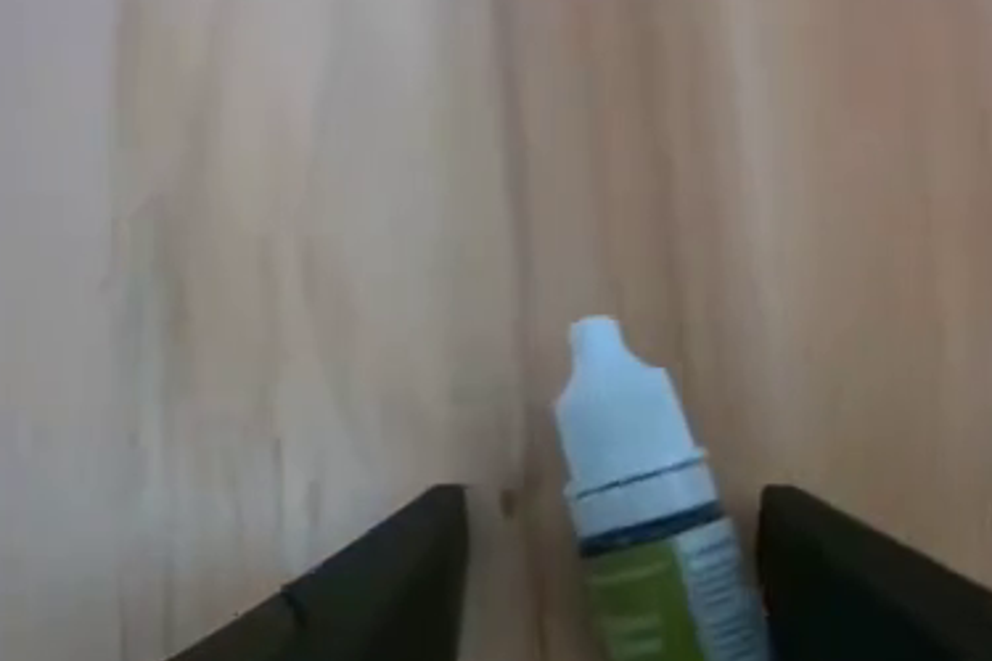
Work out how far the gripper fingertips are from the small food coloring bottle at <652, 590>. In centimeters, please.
1.6 centimeters.
